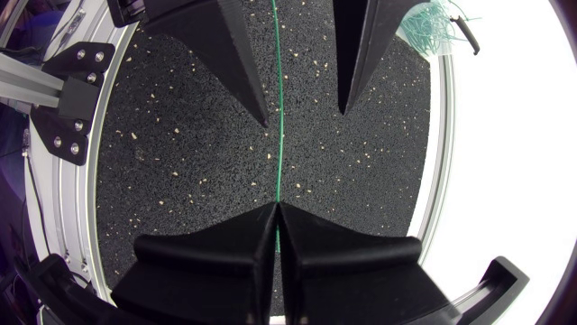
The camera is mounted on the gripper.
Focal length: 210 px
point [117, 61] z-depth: 7.5 in
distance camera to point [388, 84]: 13.0 in
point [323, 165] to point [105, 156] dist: 12.2 in
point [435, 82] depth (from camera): 16.2 in
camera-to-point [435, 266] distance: 14.4 in
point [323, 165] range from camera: 11.6 in
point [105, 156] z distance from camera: 7.8 in
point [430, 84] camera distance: 15.1 in
